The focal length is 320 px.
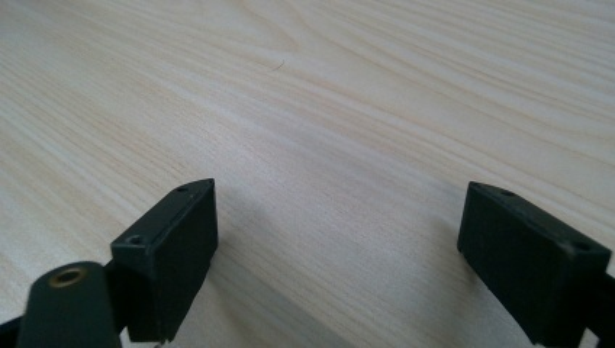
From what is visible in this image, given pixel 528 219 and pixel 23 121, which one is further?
pixel 23 121

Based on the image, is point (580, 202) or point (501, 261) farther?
point (580, 202)

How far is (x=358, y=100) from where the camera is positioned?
13.3 centimetres

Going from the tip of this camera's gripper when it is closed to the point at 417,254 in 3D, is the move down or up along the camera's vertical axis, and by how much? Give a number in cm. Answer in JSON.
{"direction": "down", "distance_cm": 1.8}

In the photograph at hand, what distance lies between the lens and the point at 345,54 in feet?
0.481

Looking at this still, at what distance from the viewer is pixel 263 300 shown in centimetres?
9.5

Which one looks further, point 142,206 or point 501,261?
point 142,206

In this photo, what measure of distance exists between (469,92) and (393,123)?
0.039 m

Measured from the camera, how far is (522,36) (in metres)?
0.153

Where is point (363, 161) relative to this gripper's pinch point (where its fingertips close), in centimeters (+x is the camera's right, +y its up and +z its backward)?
(1.2, 1.3, -0.6)

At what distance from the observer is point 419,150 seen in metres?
0.121

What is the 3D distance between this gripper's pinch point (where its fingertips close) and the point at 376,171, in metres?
0.020

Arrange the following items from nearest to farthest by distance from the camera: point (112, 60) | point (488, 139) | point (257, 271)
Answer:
point (257, 271) → point (488, 139) → point (112, 60)

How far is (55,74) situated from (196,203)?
124 millimetres

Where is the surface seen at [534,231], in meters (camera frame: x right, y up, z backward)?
(0.048, -0.012, -0.066)

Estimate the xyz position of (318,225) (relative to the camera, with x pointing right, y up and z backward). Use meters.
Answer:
(0.004, -0.017, -0.107)

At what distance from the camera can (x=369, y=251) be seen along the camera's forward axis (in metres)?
0.103

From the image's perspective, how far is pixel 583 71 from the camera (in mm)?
141

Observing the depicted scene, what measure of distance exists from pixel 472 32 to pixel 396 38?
3.8 cm

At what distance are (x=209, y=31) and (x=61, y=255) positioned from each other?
11.5cm

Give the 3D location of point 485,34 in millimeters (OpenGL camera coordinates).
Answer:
(88, 70, -154)

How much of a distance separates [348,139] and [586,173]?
0.089 metres

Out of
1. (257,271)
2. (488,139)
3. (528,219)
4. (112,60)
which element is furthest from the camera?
(112,60)

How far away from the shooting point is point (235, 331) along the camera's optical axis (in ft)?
0.300

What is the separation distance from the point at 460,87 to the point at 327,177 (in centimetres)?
7.5

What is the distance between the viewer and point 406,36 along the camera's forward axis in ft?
0.501

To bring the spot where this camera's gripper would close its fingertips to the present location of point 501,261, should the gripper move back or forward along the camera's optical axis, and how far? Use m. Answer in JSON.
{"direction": "back", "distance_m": 0.036}
